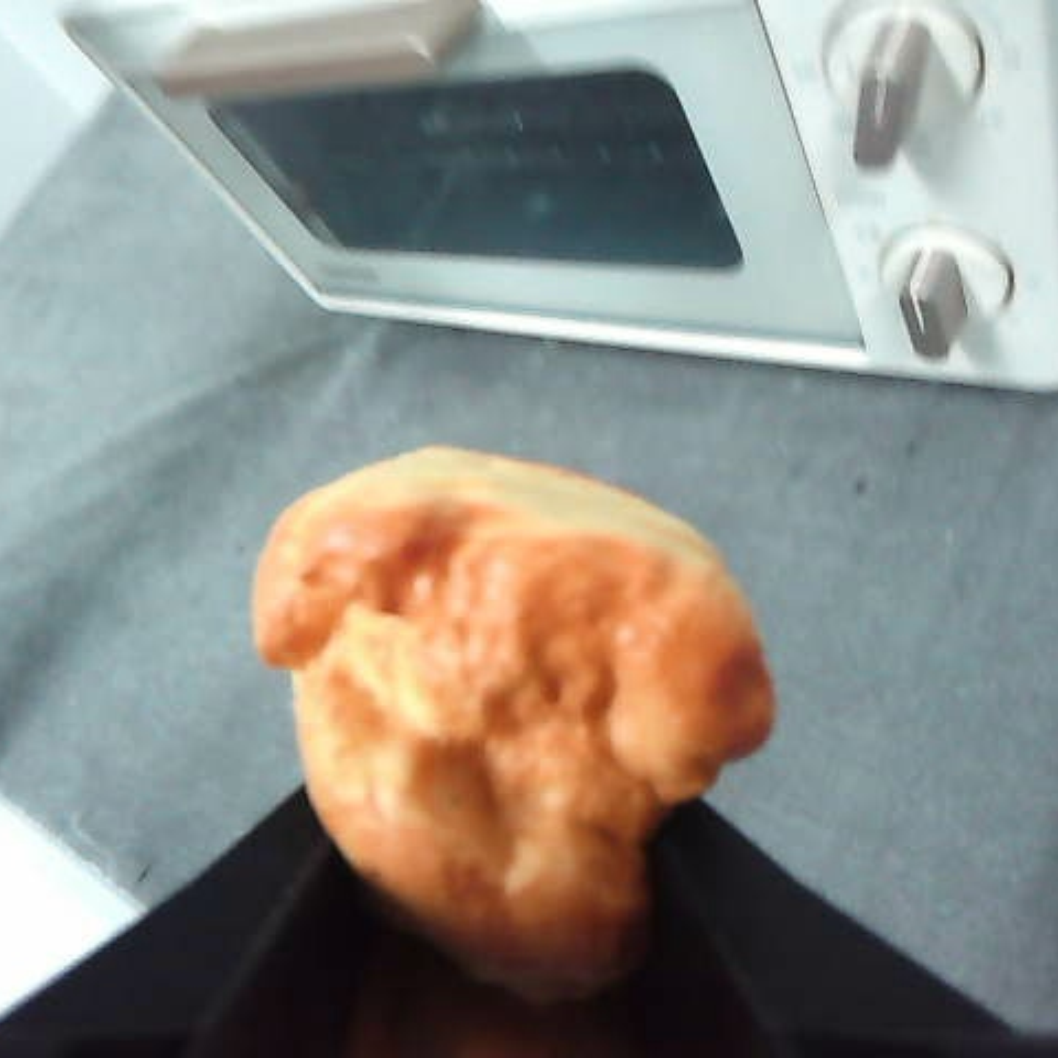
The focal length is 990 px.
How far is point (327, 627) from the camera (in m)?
0.09
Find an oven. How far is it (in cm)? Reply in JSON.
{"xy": [646, 179], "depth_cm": 32.9}
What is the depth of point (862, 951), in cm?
7.5
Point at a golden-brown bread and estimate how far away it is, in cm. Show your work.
Location: (503, 706)
Endpoints: (260, 555), (670, 806)
Size in the image = sqrt((670 - 260)^2 + (806 - 555)^2) = 481 px
Actual size ≈ 4.3 cm
Depth = focal length * actual size / size in the image = 990 * 4.3 / 481 = 8.9 cm
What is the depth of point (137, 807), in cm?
45.4
